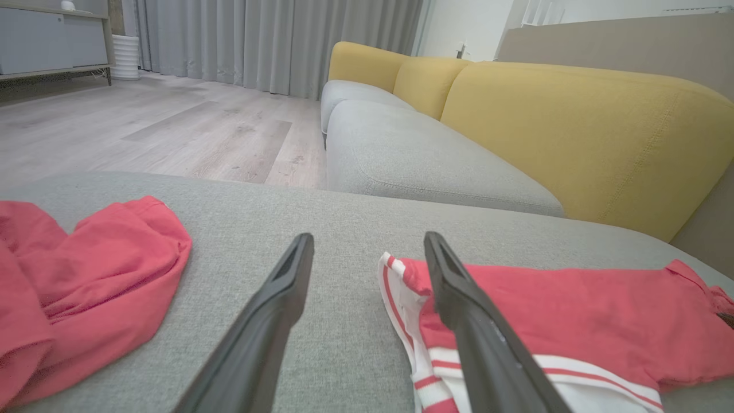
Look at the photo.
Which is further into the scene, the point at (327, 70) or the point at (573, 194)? For the point at (327, 70) versus the point at (573, 194), the deeper object is the point at (327, 70).
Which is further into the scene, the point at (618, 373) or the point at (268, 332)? For the point at (618, 373) versus the point at (268, 332), the deeper object is the point at (618, 373).
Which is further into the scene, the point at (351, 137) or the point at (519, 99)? For the point at (351, 137) versus the point at (519, 99), the deeper object is the point at (519, 99).
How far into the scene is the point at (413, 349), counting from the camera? The camera sees the point at (413, 349) at a depth of 17.1 centimeters.
